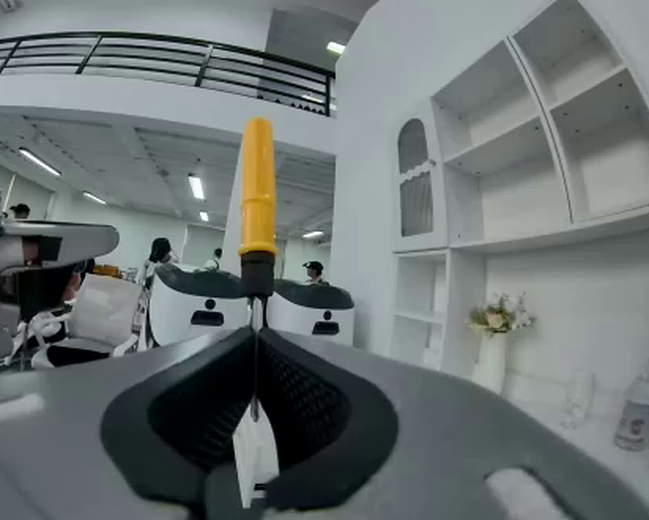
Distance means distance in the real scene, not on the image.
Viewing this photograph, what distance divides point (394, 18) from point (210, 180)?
323.1 centimetres

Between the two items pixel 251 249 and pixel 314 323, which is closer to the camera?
pixel 251 249

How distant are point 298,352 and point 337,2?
445.4 centimetres

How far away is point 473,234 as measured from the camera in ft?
2.938

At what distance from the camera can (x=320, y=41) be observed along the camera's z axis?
2.886 m

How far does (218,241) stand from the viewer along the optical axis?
577.4cm

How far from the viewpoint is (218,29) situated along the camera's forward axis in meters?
1.960

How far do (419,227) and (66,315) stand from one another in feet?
6.593

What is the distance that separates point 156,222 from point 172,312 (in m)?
5.577

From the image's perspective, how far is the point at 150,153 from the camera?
2.451 meters

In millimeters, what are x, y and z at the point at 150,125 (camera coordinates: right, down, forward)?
(-1563, -1226, 1562)

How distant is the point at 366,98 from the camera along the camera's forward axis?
174.3 centimetres

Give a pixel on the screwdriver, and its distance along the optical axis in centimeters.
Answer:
(257, 204), 11.7 centimeters

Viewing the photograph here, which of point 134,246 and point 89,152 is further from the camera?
point 134,246

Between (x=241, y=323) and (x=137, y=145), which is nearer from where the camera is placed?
(x=241, y=323)

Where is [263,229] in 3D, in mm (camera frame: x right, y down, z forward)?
(-30, -15, 116)

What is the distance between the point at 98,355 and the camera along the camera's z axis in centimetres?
91.5

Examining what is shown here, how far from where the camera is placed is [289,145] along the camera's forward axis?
6.838ft
